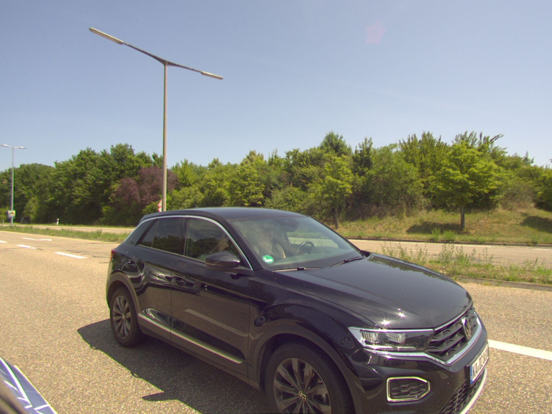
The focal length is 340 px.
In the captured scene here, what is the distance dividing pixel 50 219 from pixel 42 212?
7.85ft

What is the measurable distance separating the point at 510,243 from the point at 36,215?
294 feet

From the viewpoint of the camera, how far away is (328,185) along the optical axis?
2739 cm

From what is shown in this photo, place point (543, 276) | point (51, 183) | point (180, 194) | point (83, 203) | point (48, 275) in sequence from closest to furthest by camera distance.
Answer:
point (543, 276) < point (48, 275) < point (180, 194) < point (83, 203) < point (51, 183)

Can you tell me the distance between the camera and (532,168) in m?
31.4

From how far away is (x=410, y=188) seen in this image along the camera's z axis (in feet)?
91.9

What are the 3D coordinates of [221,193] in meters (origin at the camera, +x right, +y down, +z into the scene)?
(-5.84, -1.45, 37.27)

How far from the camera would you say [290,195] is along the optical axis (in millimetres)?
33301

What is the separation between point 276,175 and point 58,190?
5069cm

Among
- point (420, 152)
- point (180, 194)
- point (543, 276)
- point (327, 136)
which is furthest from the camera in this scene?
point (180, 194)

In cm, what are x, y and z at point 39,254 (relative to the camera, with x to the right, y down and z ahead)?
(-912, 179, 1362)

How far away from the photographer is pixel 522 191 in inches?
1147

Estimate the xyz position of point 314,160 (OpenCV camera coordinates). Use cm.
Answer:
(397, -465, 3550)

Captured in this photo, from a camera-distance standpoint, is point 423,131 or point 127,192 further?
point 127,192

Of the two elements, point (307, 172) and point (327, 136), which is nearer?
point (307, 172)

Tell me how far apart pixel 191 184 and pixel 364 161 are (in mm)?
27082

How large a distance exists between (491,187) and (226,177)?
2651 centimetres

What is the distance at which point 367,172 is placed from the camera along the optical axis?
31610 mm

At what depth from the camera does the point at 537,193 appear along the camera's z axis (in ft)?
89.9

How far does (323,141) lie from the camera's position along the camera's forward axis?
130 ft

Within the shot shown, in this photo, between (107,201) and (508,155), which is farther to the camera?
(107,201)

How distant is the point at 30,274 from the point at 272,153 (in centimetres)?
3368

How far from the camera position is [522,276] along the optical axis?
6.68 meters
